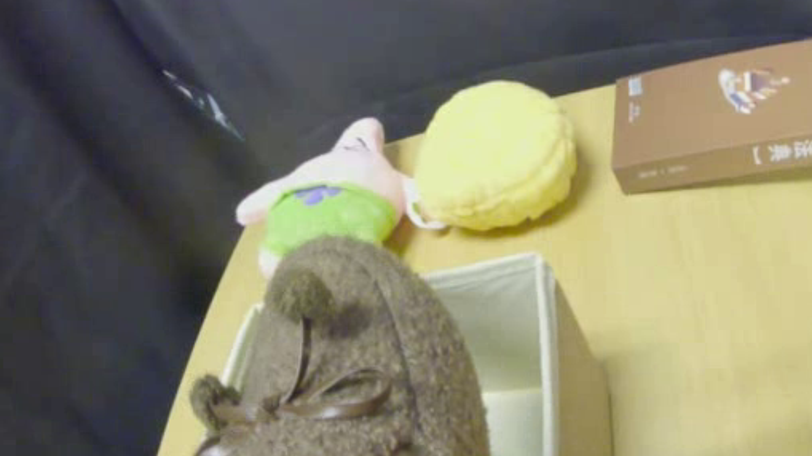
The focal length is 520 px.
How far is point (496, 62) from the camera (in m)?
0.770
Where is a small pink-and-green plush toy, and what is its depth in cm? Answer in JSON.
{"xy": [346, 195], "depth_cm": 51.2}
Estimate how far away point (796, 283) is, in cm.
35.6
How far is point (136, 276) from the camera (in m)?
0.643
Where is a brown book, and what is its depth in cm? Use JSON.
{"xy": [772, 107], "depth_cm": 40.0}
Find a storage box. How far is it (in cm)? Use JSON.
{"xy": [503, 298], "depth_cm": 27.6}
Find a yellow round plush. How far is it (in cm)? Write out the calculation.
Position in the image: (495, 163)
Endpoints: (418, 155), (575, 155)
Span in the image = 575 - 418 = 157 px
True span ≈ 14.6 cm
Depth = focal length · true span / span in the image = 520 · 14.6 / 157 = 48.4 cm
